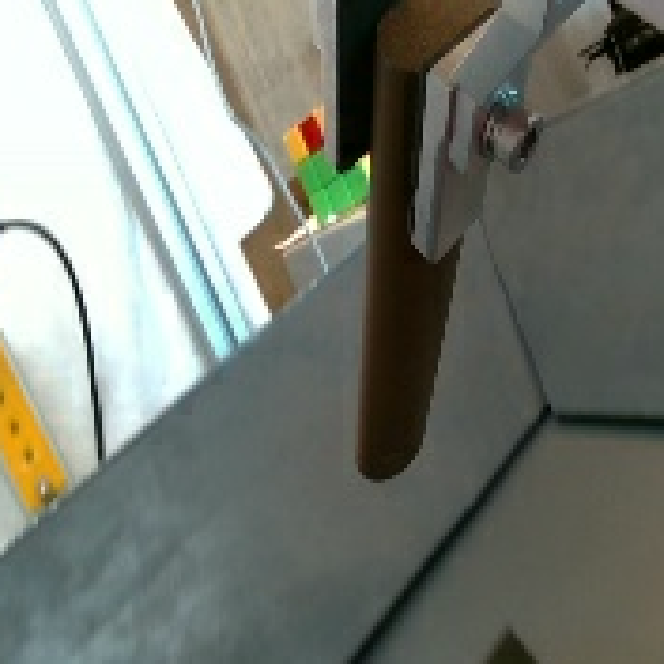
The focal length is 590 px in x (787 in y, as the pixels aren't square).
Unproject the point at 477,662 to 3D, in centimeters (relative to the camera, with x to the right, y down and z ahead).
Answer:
(8.0, 13.6, 32.4)

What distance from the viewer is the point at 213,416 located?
1.518 feet

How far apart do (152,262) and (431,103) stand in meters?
0.48

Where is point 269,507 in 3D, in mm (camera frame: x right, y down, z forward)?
(-43, 93, 424)

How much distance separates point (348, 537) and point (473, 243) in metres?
0.26

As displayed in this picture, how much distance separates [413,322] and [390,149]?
4.9 centimetres

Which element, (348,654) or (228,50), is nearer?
(348,654)

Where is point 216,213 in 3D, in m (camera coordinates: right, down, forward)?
(-0.108, -0.085, 0.562)

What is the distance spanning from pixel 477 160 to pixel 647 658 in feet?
0.78

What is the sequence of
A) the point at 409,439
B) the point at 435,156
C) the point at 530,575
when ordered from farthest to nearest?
1. the point at 530,575
2. the point at 409,439
3. the point at 435,156

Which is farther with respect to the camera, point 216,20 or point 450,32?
point 216,20

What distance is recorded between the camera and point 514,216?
0.54 meters

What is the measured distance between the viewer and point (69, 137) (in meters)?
0.53

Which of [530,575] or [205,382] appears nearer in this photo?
[530,575]

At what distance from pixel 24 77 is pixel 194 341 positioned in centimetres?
22.6

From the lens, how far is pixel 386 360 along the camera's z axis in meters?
0.18

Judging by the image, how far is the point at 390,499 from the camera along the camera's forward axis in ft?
1.40

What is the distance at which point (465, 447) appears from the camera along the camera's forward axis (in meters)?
0.45

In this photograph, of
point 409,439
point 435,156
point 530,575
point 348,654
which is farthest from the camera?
point 348,654

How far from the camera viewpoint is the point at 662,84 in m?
0.42

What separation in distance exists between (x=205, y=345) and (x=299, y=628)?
0.24 meters

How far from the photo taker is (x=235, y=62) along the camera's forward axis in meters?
3.01

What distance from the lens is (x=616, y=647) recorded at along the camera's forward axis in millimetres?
281
